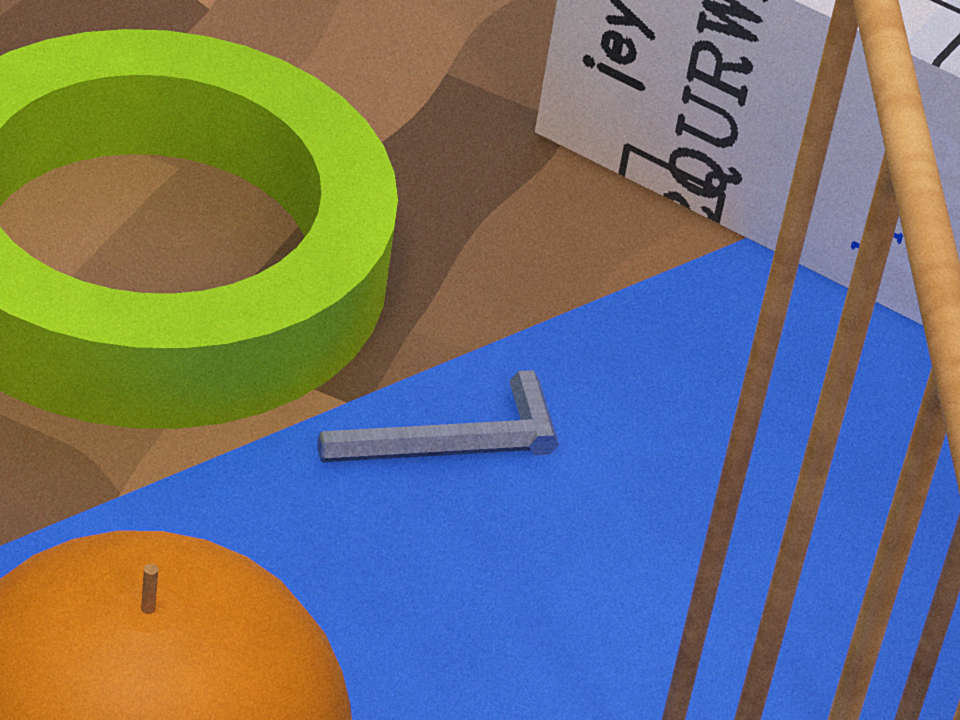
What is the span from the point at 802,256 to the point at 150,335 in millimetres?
166

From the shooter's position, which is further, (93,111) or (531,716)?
(93,111)

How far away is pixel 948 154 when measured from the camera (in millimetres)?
718

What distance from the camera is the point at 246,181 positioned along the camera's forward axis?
760 millimetres

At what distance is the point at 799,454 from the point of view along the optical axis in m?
0.713

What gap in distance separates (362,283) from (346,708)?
149 millimetres

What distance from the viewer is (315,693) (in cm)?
56.7

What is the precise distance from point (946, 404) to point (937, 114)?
0.303 m

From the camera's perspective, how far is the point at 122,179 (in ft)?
2.479

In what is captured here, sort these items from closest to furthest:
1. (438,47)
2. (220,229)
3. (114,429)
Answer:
1. (114,429)
2. (220,229)
3. (438,47)

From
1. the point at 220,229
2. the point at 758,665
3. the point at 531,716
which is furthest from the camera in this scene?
the point at 220,229

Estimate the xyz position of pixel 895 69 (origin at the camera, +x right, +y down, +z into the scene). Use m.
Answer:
(0.061, -0.042, 0.469)

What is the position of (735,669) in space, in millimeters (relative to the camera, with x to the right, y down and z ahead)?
(53, 64, 664)

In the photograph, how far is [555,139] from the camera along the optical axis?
2.566 feet

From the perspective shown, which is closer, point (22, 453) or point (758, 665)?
point (758, 665)

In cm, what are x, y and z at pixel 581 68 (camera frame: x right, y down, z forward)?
(2.4, -7.0, 76.5)

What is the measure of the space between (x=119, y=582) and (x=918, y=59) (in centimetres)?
24.0

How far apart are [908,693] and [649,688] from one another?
2.47 inches

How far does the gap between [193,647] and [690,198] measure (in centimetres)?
25.1

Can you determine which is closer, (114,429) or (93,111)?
(114,429)

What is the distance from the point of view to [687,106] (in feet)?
2.470

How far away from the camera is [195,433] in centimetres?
69.7

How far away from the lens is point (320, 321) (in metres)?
0.697
